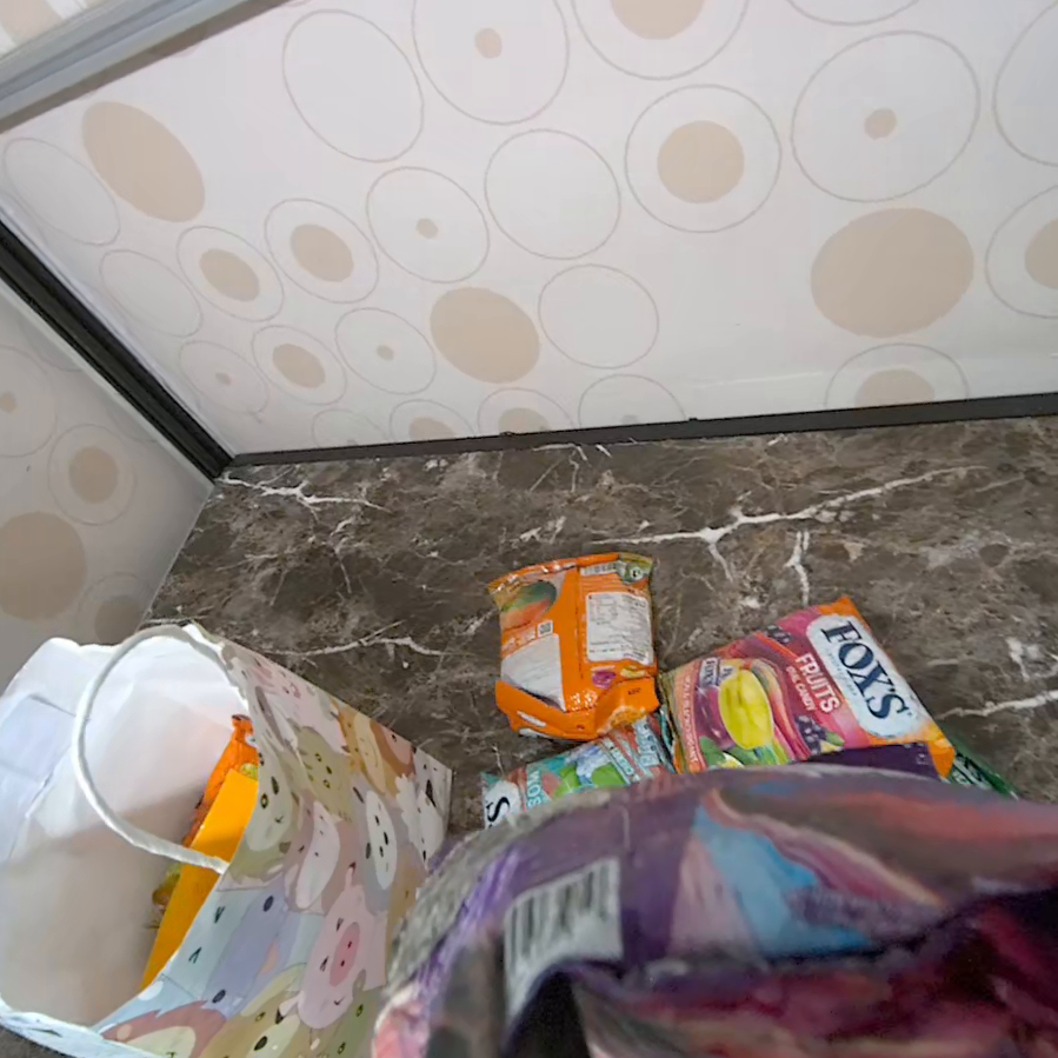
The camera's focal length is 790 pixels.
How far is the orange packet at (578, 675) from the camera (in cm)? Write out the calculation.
Physical size ≈ 13.6 cm
Edges: (569, 559), (583, 740)
Size in pixels = √((583 − 569)² + (740 − 559)²) = 182 px
Distance from the camera = focal length × physical size / size in pixels = 790 × 13.6 / 182 = 59.0 cm
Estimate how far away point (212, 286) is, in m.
0.773
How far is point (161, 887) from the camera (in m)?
0.510
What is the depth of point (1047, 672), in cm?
47.3
